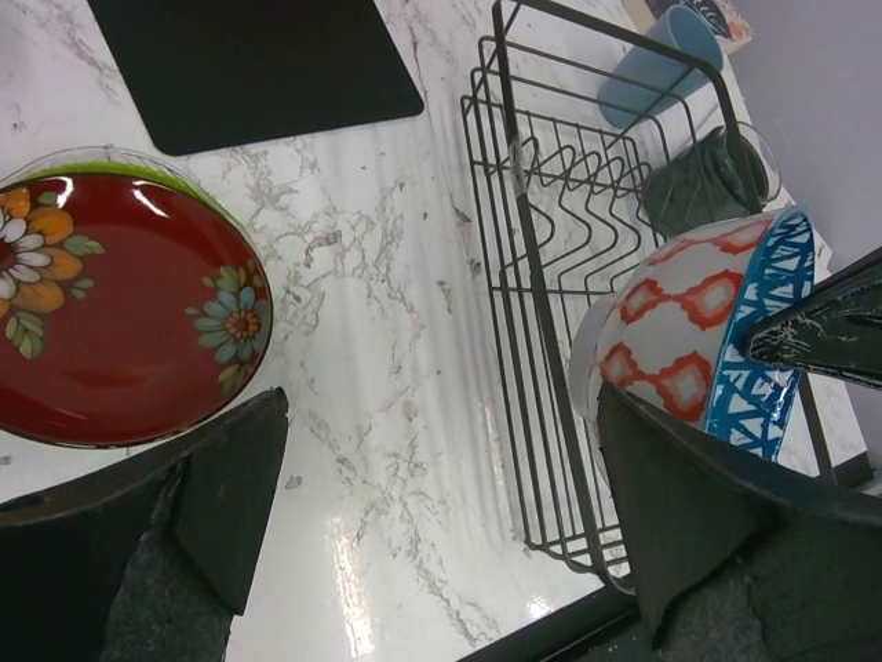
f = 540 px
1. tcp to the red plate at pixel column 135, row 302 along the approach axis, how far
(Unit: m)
0.122 metres.
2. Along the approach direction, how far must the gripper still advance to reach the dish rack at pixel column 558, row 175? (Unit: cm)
36.2 centimetres.
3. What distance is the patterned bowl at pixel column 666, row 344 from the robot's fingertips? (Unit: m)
0.060 metres.
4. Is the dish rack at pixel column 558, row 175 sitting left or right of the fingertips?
Right.
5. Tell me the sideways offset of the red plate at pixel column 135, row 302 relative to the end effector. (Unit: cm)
Left 17.1 centimetres.
